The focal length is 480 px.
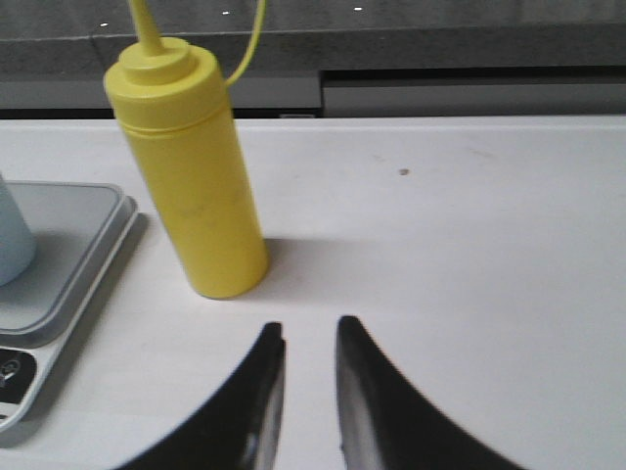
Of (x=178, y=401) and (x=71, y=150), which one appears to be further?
(x=71, y=150)

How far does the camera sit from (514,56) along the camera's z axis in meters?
0.440

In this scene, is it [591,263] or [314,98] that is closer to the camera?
[591,263]

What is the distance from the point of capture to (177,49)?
25.6cm

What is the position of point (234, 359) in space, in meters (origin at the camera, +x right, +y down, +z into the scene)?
(-0.050, 0.091, 0.321)

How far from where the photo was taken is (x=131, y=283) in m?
0.371

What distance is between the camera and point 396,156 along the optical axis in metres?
0.461

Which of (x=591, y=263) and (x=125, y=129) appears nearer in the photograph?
(x=125, y=129)

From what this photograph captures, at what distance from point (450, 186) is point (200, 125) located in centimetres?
24.6

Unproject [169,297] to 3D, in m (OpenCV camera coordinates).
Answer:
(-0.104, 0.055, 0.360)

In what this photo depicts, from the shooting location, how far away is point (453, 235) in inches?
15.10

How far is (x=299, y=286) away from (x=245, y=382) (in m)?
0.276

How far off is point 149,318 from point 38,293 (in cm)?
7.3

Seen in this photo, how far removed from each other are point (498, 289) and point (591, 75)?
0.901 ft

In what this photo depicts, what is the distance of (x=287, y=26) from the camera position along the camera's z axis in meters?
0.462

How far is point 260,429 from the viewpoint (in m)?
0.070

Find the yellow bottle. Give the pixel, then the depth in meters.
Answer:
(191, 166), 0.270 meters

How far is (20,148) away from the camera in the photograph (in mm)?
530
